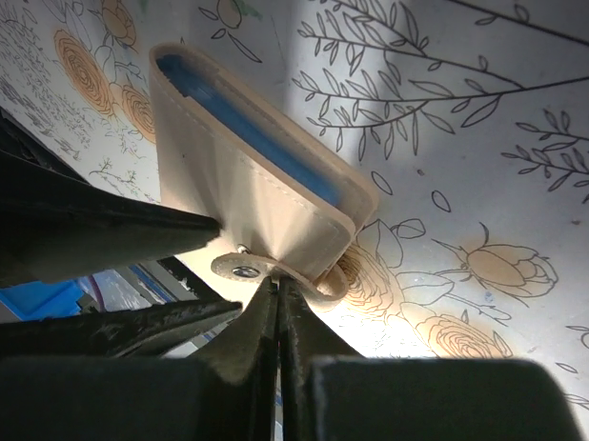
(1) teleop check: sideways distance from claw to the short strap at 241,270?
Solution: 0.5 inches left
